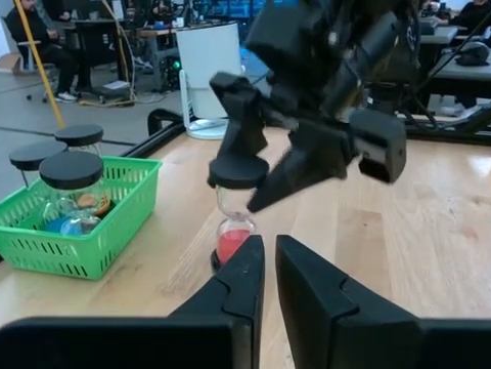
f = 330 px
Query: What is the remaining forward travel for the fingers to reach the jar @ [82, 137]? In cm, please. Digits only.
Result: 21.9
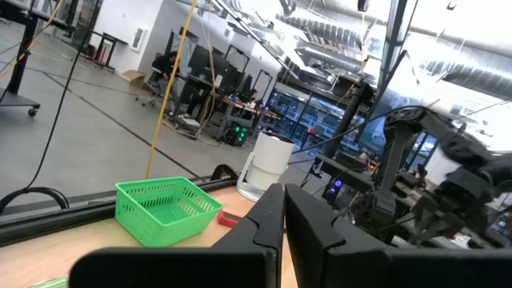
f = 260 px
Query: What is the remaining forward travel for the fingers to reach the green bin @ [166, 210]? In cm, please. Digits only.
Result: 30.3
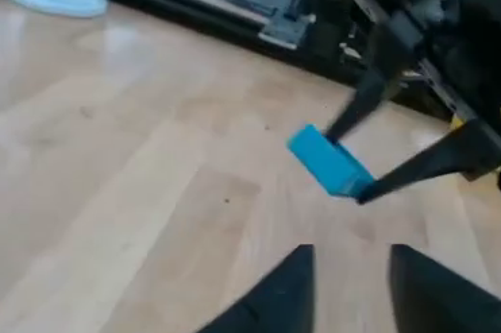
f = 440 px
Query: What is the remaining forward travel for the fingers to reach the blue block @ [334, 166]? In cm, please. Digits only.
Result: 13.1
